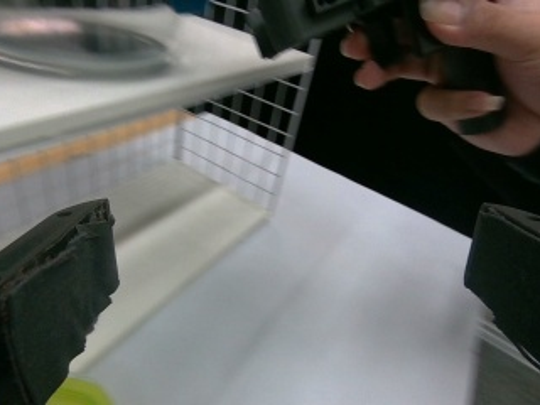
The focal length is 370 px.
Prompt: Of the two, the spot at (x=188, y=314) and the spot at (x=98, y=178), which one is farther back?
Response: the spot at (x=98, y=178)

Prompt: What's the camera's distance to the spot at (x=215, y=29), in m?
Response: 0.358 m

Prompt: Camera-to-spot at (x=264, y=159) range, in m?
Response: 0.573 m

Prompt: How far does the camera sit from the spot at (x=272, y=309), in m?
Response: 0.345 m

